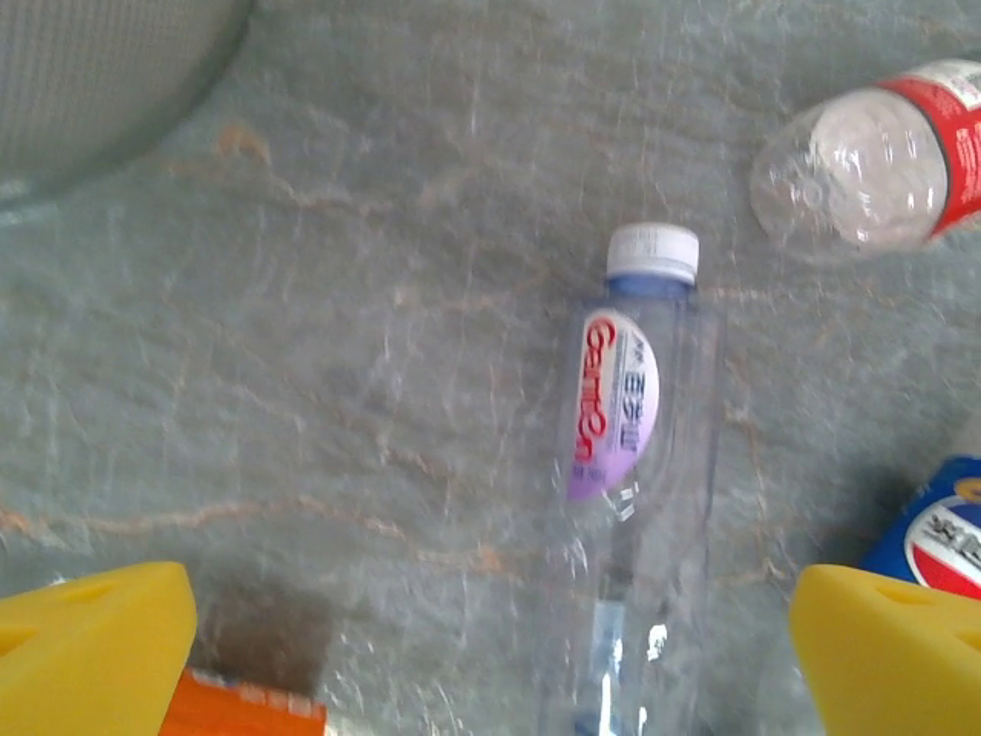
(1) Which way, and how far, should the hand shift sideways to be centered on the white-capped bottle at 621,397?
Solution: Approximately 4.1 cm to the right.
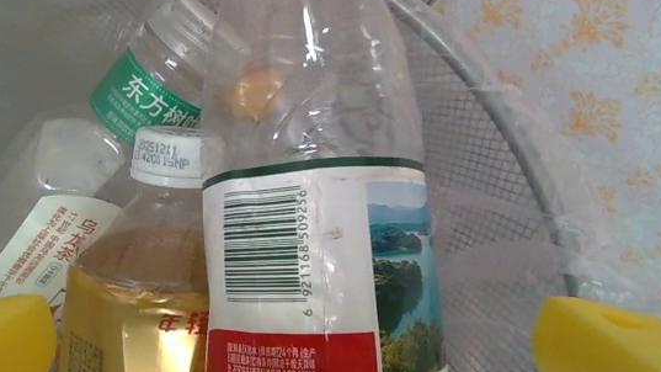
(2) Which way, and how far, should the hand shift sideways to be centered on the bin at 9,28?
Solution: Approximately 10.9 cm to the left.
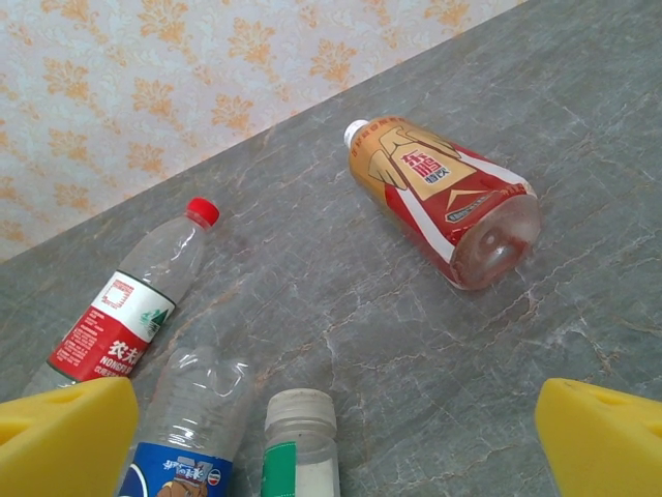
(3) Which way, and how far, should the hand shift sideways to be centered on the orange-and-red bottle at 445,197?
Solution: Approximately 6.5 cm to the right.
